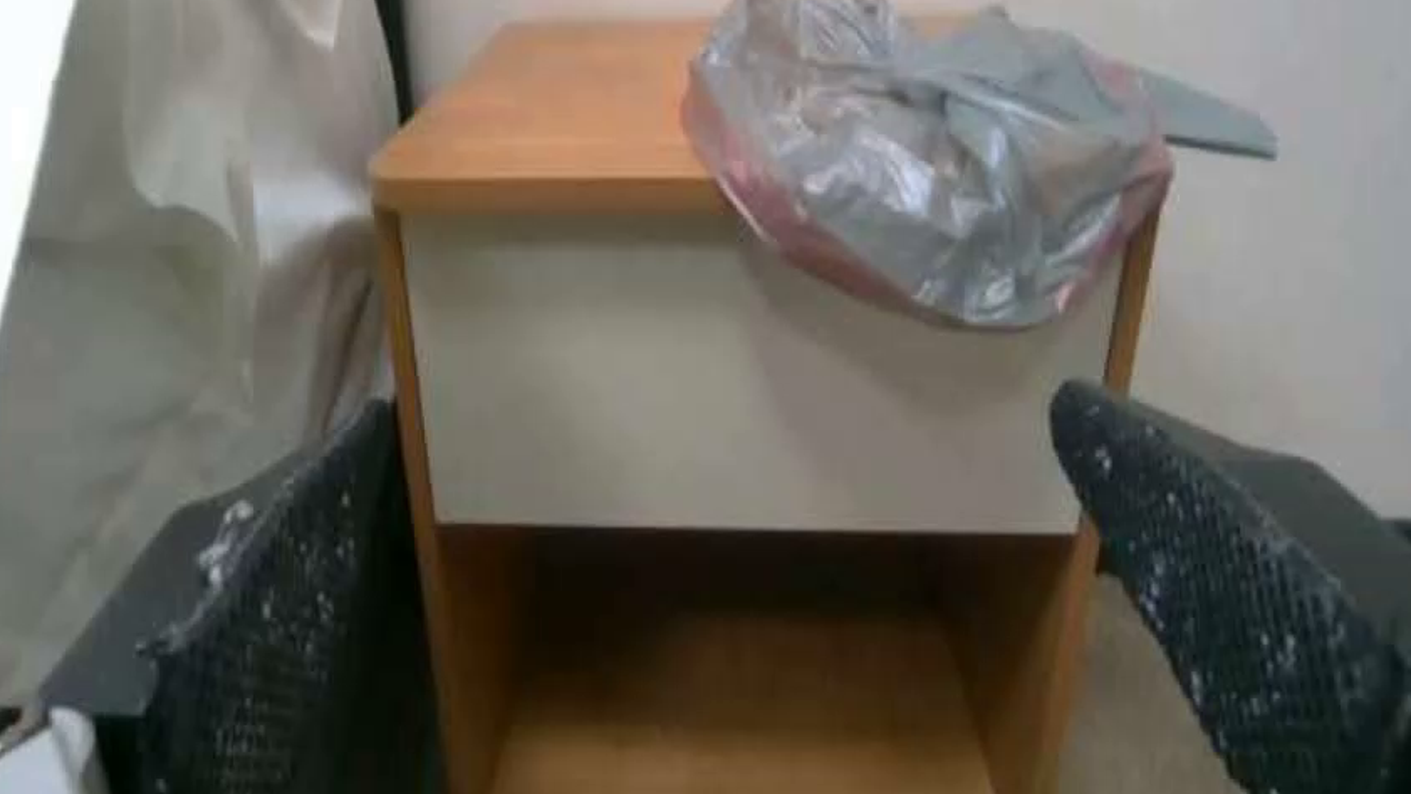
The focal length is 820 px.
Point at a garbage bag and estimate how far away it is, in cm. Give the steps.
Location: (960, 178)
Opposite edges: (692, 74), (1139, 223)
Span in the image = √((1139 - 692)² + (223 - 74)²) = 471 px
Real span ≈ 22.6 cm
Depth = focal length · real span / span in the image = 820 · 22.6 / 471 = 39.3 cm
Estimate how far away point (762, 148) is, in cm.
39.4
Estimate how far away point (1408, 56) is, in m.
0.684
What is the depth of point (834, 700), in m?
0.671
